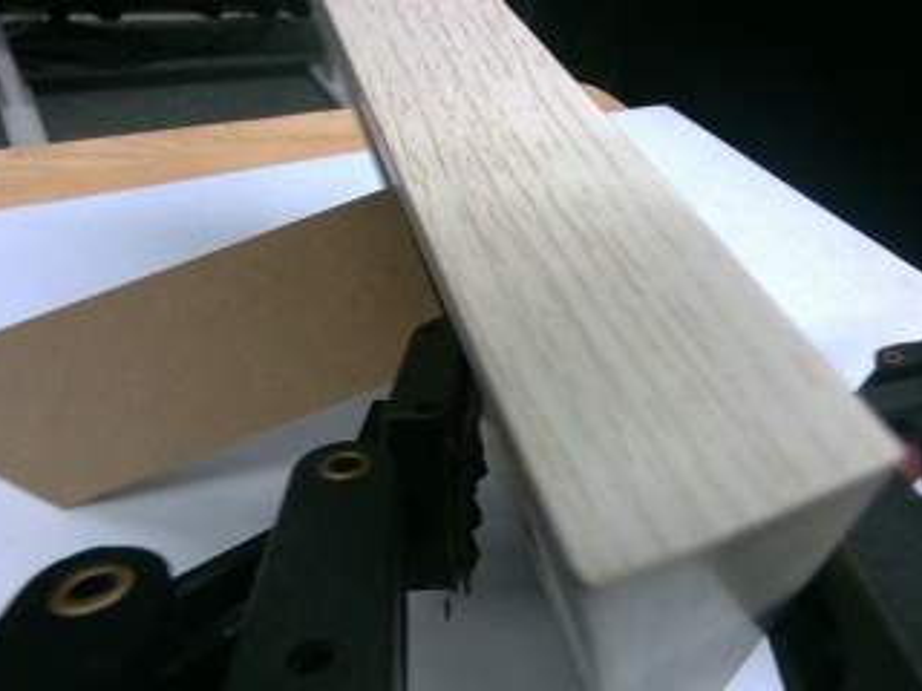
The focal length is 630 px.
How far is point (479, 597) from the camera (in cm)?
21.9
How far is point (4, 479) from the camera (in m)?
0.211
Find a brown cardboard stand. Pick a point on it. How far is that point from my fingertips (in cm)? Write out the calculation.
Where the fingertips would meet: at (554, 387), depth ≈ 11.4 cm
Brown cardboard stand: at (105, 393), depth ≈ 20.1 cm
Forward = object depth - fingertip depth = 20.1 - 11.4 = 8.7 cm
Right of the fingertips ≈ -13.8 cm
Down from the fingertips ≈ 0.8 cm
Straight-line distance = sqrt(forward^2 + right^2 + down^2) = sqrt(8.7^2 + (-13.8)^2 + 0.8^2) = 16.3 cm
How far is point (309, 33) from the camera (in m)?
1.988
